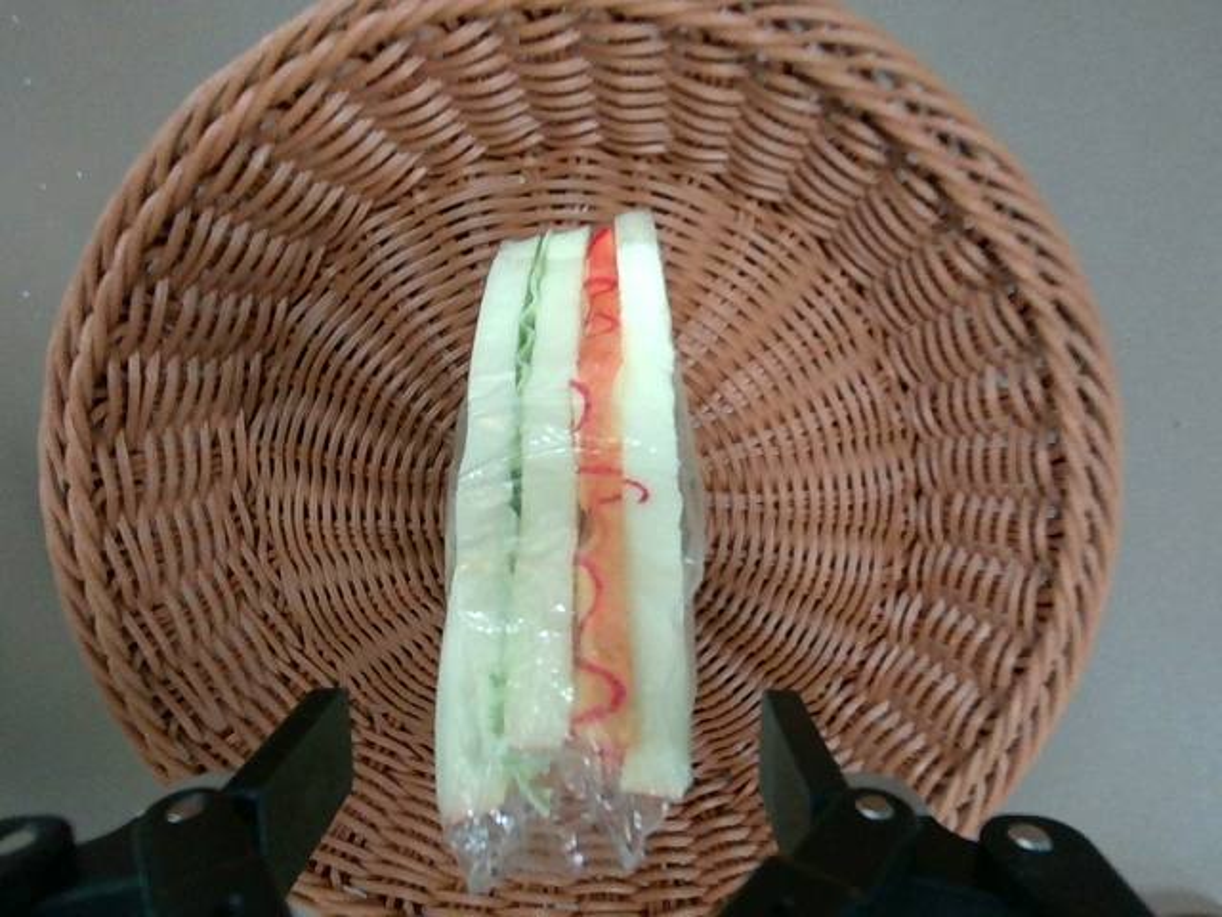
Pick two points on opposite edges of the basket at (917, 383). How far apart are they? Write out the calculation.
True span ≈ 28.9 cm
Edges: (41, 458), (1119, 458)
Span in pixels = 1119 - 41 = 1078 px
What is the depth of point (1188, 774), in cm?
27.8
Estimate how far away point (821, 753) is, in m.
0.12
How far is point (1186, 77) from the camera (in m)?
0.23
